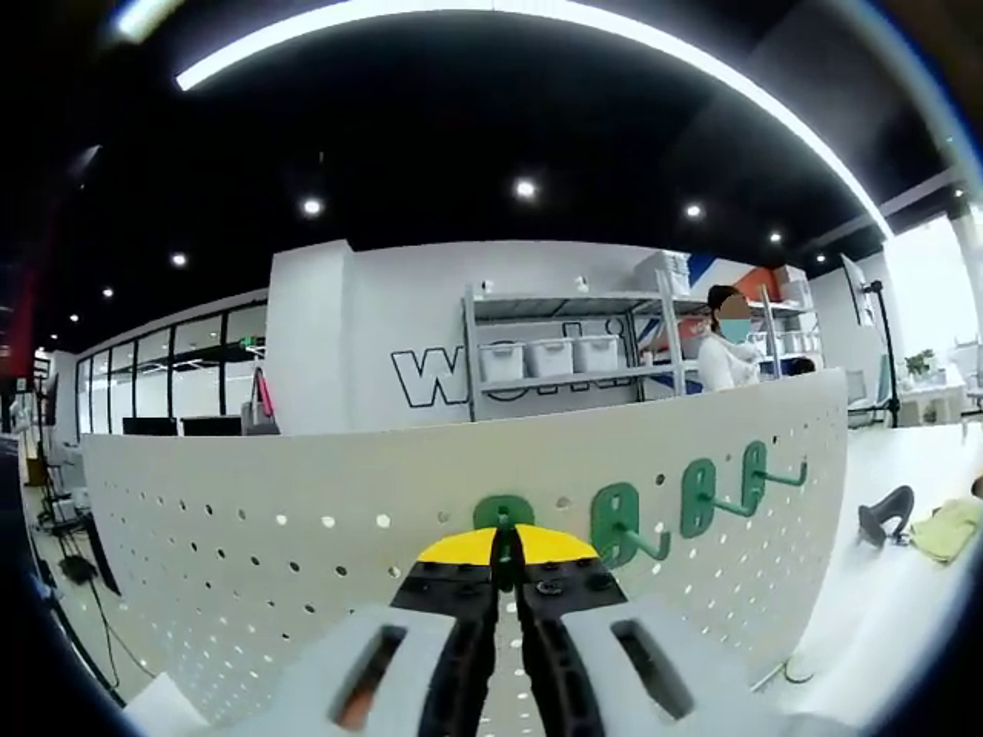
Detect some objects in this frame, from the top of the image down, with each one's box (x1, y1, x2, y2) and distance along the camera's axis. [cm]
1. white storage bin: [573, 335, 619, 373], 209.0 cm
2. white storage bin: [525, 338, 574, 378], 207.1 cm
3. white storage bin: [479, 342, 525, 382], 205.2 cm

